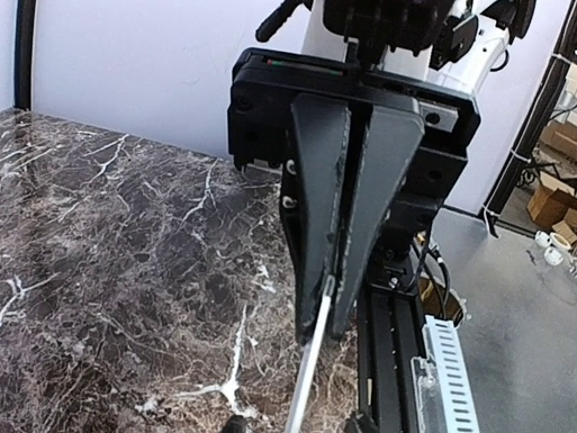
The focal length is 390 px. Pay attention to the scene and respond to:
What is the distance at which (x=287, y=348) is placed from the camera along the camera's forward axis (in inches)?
13.61

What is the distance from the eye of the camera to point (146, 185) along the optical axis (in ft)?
1.698

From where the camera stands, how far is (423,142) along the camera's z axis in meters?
0.155

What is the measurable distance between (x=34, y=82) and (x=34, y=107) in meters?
0.058

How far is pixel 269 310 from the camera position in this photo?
1.247 feet

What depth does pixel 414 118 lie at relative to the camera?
126 millimetres

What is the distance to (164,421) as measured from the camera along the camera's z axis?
0.252 m

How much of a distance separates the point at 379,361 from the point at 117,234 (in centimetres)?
31.7

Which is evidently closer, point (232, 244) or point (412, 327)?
point (412, 327)

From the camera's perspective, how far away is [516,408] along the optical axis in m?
0.327

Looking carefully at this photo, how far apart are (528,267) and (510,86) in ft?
1.070

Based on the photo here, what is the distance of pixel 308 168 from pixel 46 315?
0.303 m

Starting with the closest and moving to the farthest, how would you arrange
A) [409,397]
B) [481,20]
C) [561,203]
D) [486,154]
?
1. [409,397]
2. [481,20]
3. [486,154]
4. [561,203]

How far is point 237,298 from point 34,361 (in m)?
0.207

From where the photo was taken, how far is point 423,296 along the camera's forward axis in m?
0.465

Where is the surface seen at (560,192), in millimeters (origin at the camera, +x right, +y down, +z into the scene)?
(2404, -221, 2827)

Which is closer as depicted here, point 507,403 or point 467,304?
point 507,403

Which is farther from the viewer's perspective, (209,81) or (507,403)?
(209,81)

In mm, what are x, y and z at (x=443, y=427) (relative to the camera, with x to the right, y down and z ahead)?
(142, 192, 296)

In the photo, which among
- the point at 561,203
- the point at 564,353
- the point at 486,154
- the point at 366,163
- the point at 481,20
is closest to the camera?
the point at 366,163

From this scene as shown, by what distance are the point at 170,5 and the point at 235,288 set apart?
20.60 inches

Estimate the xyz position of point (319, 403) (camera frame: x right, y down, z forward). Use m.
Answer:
(0.027, 0.158, 0.301)

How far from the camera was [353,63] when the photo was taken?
0.154 metres
